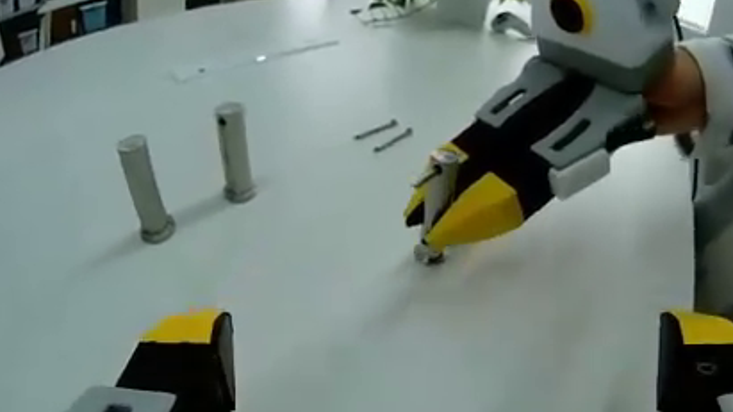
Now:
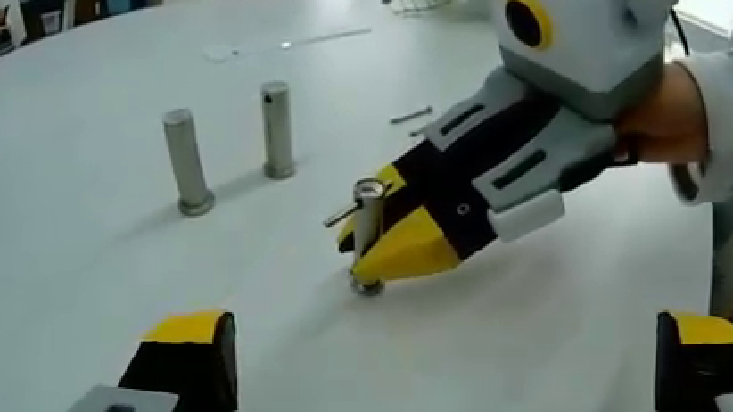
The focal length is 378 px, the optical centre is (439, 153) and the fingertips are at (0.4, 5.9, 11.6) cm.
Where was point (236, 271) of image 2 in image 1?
[202, 292]
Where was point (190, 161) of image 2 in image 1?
[147, 187]
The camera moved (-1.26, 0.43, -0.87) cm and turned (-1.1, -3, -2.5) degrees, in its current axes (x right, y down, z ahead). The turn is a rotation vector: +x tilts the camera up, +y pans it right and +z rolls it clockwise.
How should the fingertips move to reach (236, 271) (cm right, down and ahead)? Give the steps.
Match in image 1: (202, 292)
Lens distortion: too large to triangulate
Estimated depth ~ 17.5 cm
Right of the camera ~ -10.9 cm
Down from the camera ~ 6.4 cm
Offset = (right, down, depth) - fingertips = (-10.9, 6.4, 17.5) - (0.4, 5.9, 11.6) = (-11.3, 0.5, 5.9) cm
Is that point where the fingertips would close? no
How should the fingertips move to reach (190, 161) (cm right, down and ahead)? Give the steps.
Match in image 1: (147, 187)
Lens distortion: too large to triangulate
Estimated depth ~ 18.8 cm
Right of the camera ~ -14.7 cm
Down from the camera ~ 0.5 cm
Offset = (right, down, depth) - fingertips = (-14.7, 0.5, 18.8) - (0.4, 5.9, 11.6) = (-15.1, -5.4, 7.2) cm
Is that point where the fingertips would close? no
